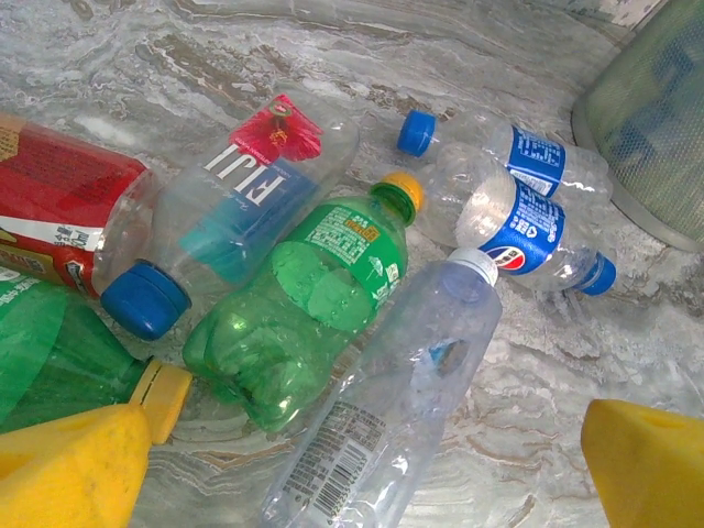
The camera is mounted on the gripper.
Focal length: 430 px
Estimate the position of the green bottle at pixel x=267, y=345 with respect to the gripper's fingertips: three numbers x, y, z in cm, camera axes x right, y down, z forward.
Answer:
[-3.7, -0.3, 7.7]
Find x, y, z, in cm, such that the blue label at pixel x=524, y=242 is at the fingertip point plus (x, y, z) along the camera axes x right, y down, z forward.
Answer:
[10.1, -4.9, 17.3]
